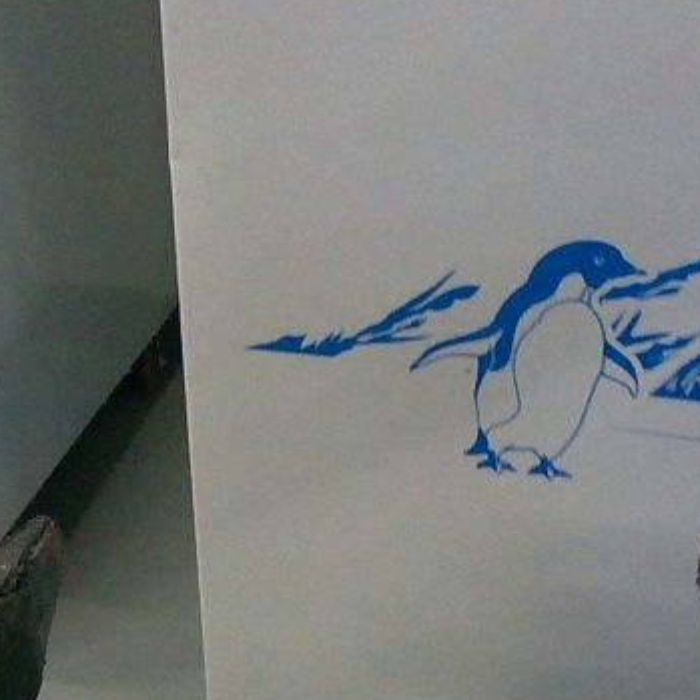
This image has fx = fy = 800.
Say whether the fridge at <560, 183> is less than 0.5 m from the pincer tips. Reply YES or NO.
YES
